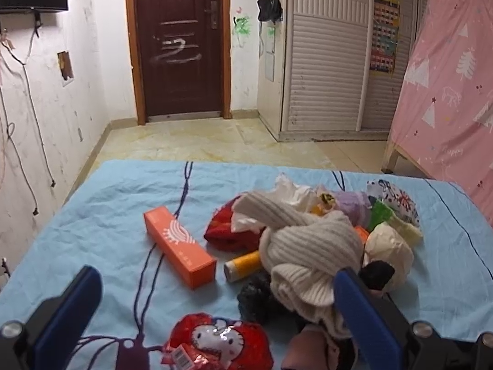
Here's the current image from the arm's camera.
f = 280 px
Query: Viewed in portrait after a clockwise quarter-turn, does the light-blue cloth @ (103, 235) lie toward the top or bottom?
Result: Top.
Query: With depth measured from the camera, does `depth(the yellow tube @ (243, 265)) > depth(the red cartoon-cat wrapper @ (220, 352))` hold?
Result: Yes.
